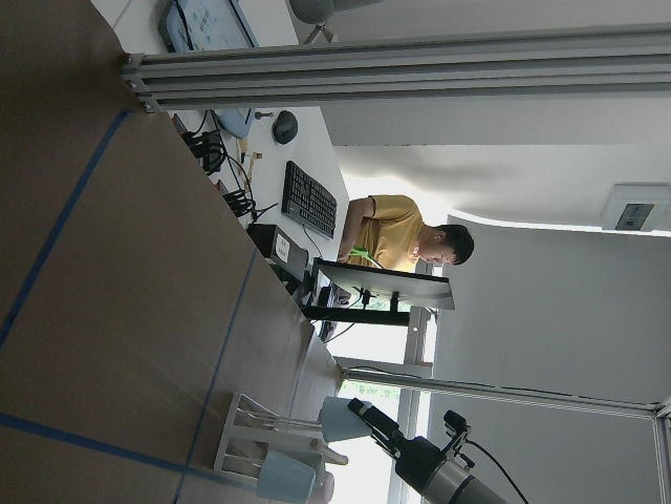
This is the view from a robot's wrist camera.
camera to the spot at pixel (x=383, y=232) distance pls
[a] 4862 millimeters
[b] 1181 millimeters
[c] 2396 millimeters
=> [c]
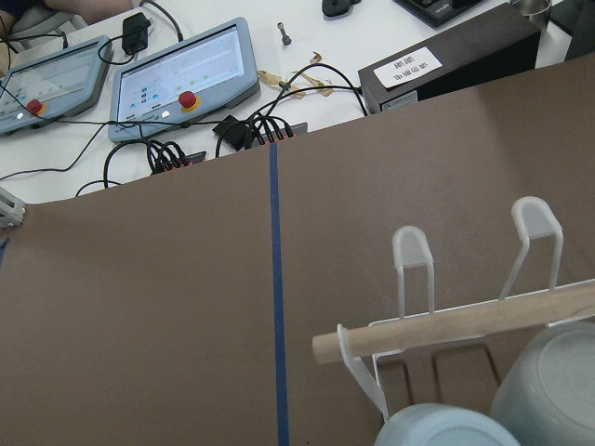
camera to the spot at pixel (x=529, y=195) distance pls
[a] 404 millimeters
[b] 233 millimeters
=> [a]
